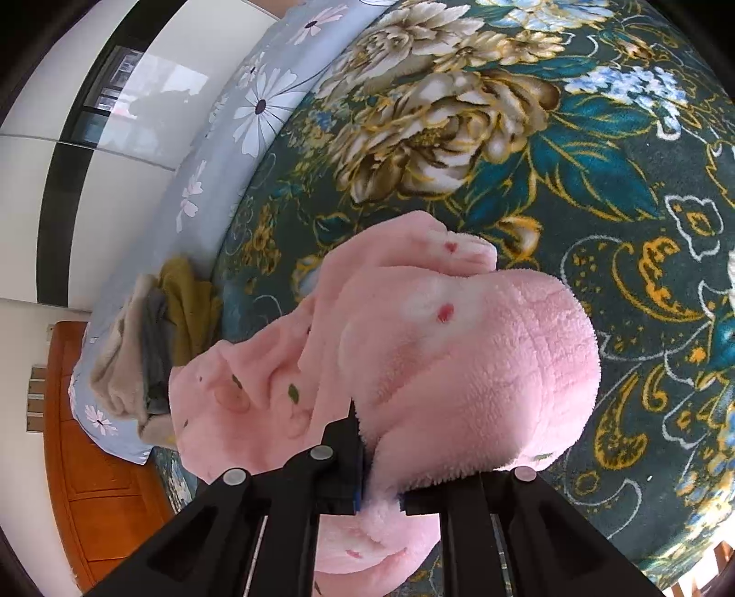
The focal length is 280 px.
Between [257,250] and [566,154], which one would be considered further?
[257,250]

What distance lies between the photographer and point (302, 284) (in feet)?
0.970

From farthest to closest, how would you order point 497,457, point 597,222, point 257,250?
point 257,250
point 597,222
point 497,457

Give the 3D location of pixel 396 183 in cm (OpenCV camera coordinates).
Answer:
(2.1, -11.3, 22.9)

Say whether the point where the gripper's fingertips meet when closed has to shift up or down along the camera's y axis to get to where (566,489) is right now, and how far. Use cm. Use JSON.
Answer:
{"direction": "down", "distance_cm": 7.3}

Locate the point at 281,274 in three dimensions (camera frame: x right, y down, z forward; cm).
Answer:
(-10.7, -4.5, 32.0)

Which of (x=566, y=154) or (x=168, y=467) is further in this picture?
(x=168, y=467)

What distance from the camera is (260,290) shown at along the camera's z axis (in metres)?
0.345

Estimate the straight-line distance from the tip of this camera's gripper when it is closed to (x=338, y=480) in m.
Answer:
0.062

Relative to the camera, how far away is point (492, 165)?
6.87 inches

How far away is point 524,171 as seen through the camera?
15.9 cm

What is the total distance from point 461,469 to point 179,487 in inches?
34.22

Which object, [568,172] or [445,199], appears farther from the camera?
[445,199]

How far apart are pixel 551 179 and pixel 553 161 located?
0.61 inches

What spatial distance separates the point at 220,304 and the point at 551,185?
1.502 feet

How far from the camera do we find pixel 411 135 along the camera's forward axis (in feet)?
0.730

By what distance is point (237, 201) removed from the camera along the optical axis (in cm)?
42.2

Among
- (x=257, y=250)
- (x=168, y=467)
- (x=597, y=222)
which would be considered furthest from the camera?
(x=168, y=467)

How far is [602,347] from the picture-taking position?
0.124 metres

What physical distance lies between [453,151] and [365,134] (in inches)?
4.45

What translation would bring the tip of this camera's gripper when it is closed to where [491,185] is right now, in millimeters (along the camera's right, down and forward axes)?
(85, -128, 46)

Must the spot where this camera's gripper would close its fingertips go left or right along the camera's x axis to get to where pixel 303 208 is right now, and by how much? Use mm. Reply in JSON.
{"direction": "left", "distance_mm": 82}

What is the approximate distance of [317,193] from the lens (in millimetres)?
296

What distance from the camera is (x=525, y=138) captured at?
157mm

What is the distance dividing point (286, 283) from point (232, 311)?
5.42 inches

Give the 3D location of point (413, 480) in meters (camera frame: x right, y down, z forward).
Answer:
(0.012, 0.048, 0.071)

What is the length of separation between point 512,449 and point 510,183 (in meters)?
0.173
